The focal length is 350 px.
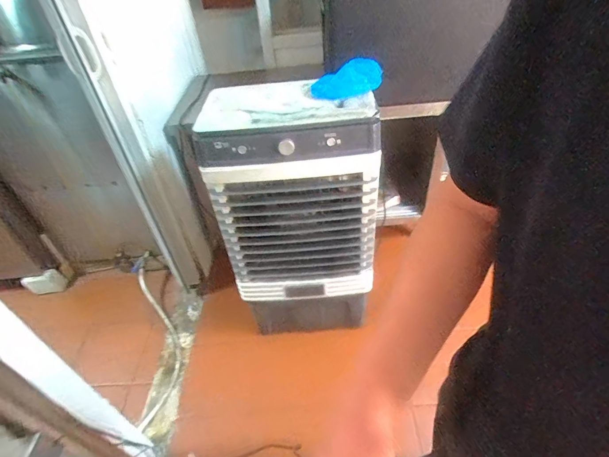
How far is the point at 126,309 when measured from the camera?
1631mm

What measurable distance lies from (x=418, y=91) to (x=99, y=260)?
1.69 meters

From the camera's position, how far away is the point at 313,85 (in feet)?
3.47

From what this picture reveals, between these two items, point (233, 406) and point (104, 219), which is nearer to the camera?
point (233, 406)

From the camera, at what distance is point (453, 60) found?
126.7cm

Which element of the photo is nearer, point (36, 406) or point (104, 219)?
point (36, 406)

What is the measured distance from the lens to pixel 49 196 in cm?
146.6

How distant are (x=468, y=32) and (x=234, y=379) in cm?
158.5

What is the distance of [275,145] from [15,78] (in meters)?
0.91

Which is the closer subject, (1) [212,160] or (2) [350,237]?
(1) [212,160]

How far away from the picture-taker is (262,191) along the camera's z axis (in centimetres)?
104.3

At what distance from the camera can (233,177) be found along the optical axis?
1.01 meters

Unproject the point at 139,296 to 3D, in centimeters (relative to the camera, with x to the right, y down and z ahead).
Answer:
(-81.9, 34.0, 174.4)

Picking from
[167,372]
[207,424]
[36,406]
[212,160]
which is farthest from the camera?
[167,372]

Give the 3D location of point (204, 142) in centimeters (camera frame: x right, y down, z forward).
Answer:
(-27.4, -23.6, 96.0)

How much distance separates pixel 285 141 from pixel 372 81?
15.02 inches

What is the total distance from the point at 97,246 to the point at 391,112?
151.6cm

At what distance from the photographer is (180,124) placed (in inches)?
57.97

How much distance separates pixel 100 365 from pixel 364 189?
136.5 cm

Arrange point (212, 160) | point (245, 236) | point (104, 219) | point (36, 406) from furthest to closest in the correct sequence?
point (104, 219)
point (245, 236)
point (212, 160)
point (36, 406)

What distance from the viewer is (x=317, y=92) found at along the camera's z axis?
1.06m

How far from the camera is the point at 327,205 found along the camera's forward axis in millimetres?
1106

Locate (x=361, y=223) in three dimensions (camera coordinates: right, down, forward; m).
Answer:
(0.189, -0.017, 1.166)
